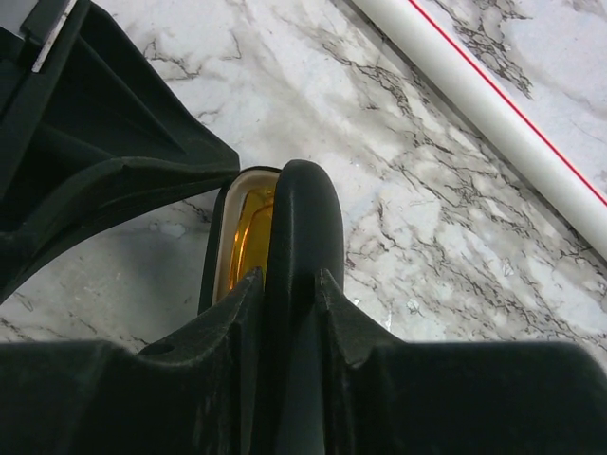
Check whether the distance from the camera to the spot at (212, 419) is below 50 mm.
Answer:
no
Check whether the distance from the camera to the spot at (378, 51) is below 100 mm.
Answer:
no
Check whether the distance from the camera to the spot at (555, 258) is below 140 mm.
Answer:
no
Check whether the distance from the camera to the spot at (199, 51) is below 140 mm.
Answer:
no
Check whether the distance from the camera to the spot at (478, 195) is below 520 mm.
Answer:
yes
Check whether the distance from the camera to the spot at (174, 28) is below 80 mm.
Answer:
no
